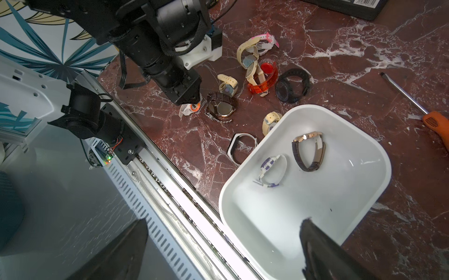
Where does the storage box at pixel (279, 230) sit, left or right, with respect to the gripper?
right

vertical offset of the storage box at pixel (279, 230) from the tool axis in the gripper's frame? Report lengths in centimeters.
down 17.8 centimeters

